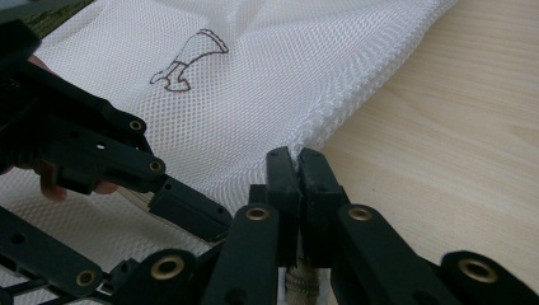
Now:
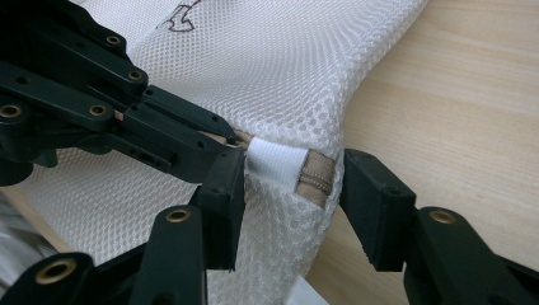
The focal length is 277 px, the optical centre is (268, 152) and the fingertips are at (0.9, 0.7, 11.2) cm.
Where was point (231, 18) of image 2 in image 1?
[228, 79]
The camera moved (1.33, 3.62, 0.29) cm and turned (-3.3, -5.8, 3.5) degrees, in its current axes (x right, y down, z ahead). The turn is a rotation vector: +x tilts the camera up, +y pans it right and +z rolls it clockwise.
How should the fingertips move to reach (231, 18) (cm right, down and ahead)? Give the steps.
Same point in image 1: (228, 79)
Lens distortion: small
Without the rotation = (228, 79) rotated by (3.3, 5.8, -3.5) degrees = (251, 64)
Shift in y = 64 - 18 = 46 px
Pixels from centre = 64 - 152 = -88 px
Depth = (focal length · move down - pixels from centre · move ahead) / shift = (277 · 3.62 - (-88) · 0.29) / 46 = (1002.74 - (-25.52)) / 46 = 1028.26 / 46 = 22.4 cm
Right of the camera = (x - centre x) · depth / focal length = (231 - 268) · 22.4 / 277 = -3.0 cm
Down from the camera = (y - centre y) · depth / focal length = (18 - 152) · 22.4 / 277 = -10.8 cm
From the fingertips = (right, down, depth) - fingertips = (-3.0, -10.8, 22.4) - (0.9, 0.7, 11.2) = (-3.9, -11.5, 11.2) cm
Between the fingers? no
